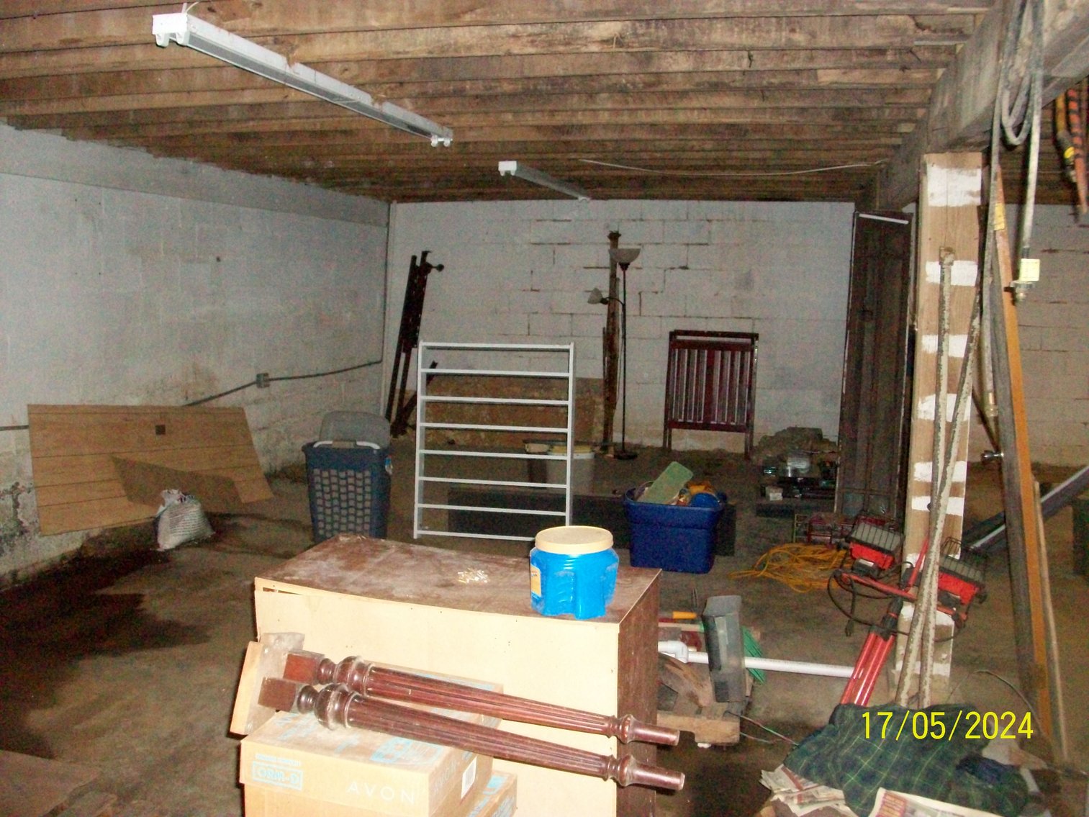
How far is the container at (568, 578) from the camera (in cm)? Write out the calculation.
Edges: (576, 525), (576, 619)
True size ≈ 17.3 cm
Size in the image = 619 − 525 = 94 px
Focal length ≈ 1070 px
Depth = focal length × true size ÷ size in the image = 1070 × 17.3 ÷ 94 = 196.9 cm
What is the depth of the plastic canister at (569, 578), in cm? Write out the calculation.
Edges: (576, 525), (576, 619)
True size ≈ 17.2 cm
Size in the image = 619 − 525 = 94 px
Depth = focal length × true size ÷ size in the image = 1070 × 17.2 ÷ 94 = 195.8 cm
